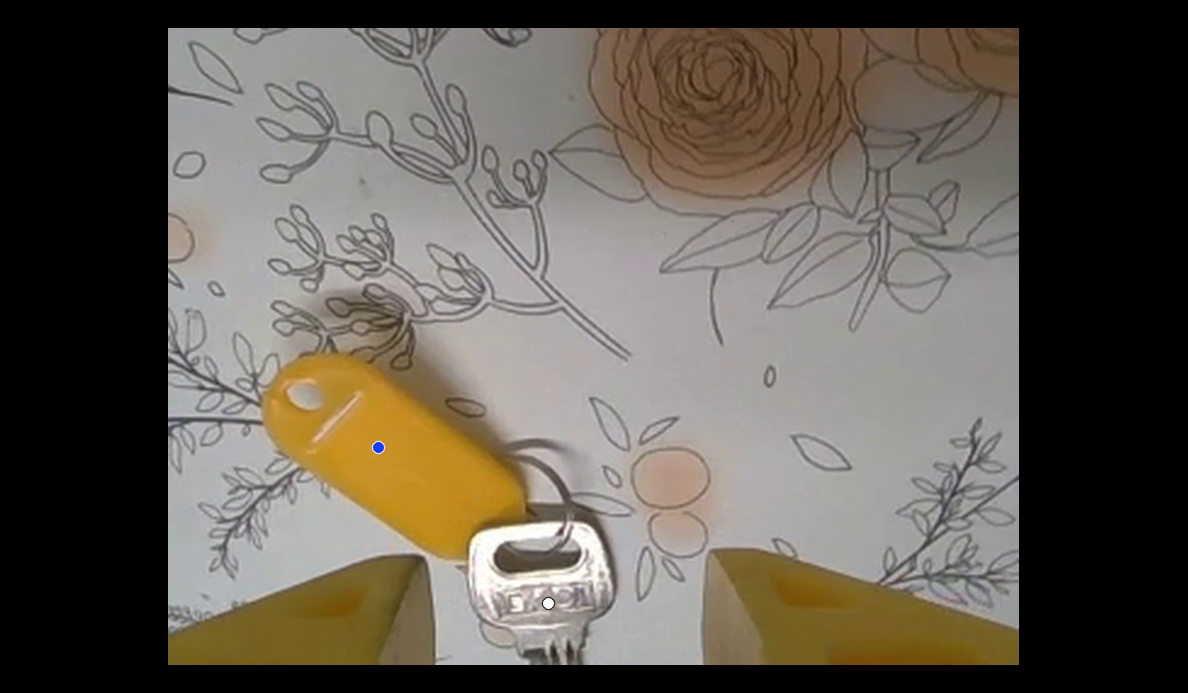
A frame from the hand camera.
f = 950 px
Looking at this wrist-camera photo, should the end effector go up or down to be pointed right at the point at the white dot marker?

Move the hand down.

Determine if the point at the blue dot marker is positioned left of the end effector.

yes

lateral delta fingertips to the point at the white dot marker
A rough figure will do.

About 2mm to the left, I think.

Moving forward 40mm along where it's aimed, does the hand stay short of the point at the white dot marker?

yes

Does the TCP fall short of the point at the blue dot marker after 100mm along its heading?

no

